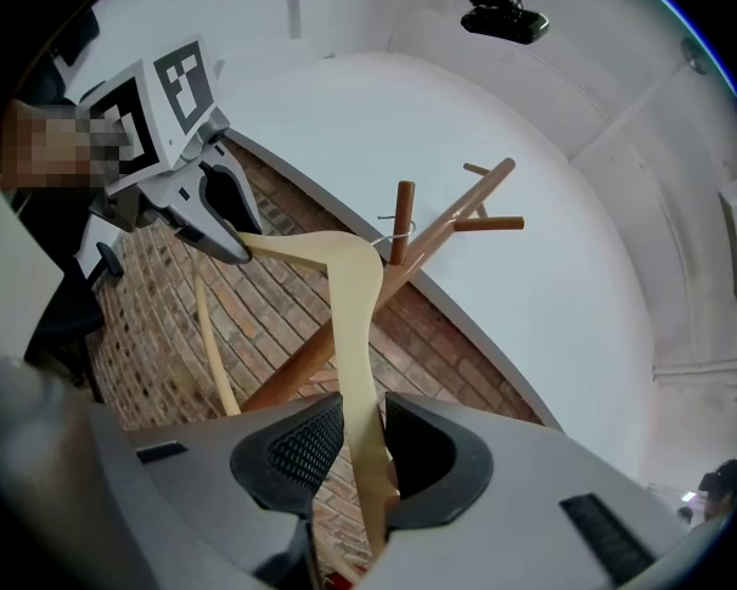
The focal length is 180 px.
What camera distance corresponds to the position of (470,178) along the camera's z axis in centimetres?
49.6

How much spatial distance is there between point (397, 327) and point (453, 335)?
17.8 cm

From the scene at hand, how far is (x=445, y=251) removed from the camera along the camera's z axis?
0.42 metres

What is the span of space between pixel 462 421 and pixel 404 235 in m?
0.17

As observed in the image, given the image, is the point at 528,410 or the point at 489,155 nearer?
the point at 528,410

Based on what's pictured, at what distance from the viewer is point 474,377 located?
0.49m

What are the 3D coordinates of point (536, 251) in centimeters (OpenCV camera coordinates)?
(54.6, -14.6, 46.4)

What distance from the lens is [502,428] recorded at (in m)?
0.05

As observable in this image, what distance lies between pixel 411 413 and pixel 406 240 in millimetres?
163

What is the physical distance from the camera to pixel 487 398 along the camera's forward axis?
483mm

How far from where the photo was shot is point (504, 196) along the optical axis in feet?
1.64

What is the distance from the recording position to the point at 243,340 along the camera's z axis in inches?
18.10

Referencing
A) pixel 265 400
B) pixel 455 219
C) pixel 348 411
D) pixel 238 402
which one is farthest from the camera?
pixel 238 402

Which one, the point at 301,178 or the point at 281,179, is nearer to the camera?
the point at 301,178

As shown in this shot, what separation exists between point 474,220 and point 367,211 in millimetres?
276

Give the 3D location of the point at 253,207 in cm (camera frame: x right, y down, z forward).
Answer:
(-13.2, -10.1, 18.1)

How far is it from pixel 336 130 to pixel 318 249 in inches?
24.74

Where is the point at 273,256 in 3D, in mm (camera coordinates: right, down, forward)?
(-84, -34, 150)

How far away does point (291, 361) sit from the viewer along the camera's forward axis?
0.579 feet

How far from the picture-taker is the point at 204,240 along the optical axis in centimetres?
12.7

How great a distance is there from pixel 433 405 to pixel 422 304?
18.46 inches

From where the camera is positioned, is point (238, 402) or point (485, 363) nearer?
point (238, 402)

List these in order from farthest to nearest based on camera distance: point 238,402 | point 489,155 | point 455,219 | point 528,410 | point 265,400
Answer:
point 489,155
point 528,410
point 238,402
point 455,219
point 265,400
